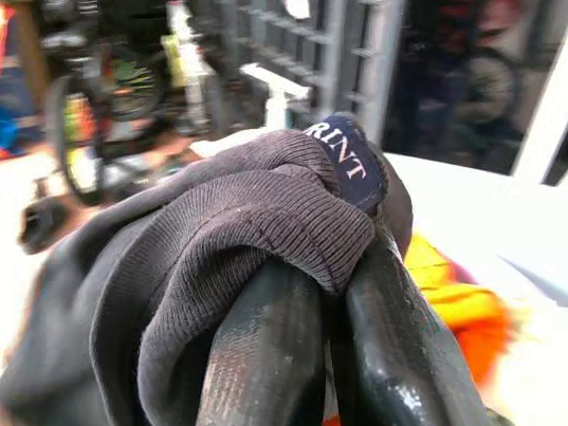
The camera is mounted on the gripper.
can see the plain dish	false
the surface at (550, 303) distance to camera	0.376 m
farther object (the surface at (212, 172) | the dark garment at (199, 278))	the surface at (212, 172)
